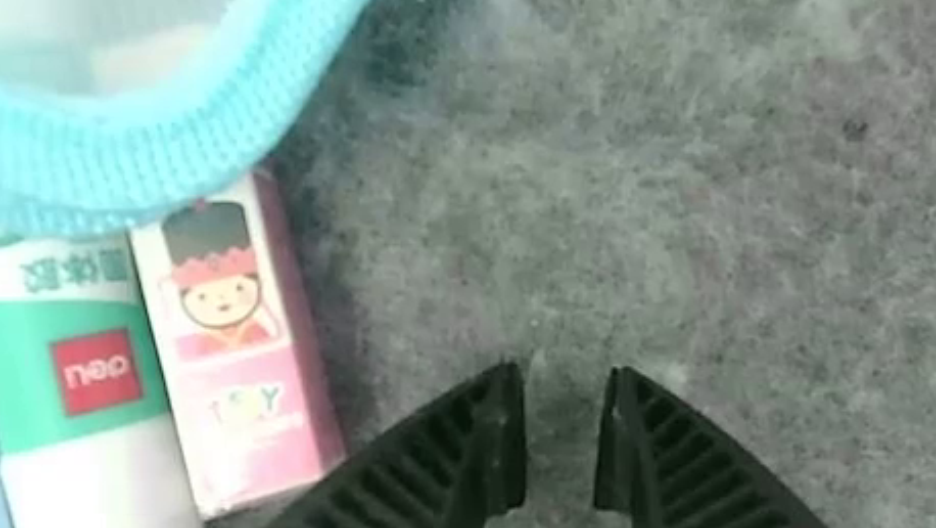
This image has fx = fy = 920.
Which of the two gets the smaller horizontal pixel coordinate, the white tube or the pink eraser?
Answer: The white tube.
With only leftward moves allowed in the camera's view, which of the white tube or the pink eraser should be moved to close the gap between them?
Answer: The pink eraser.
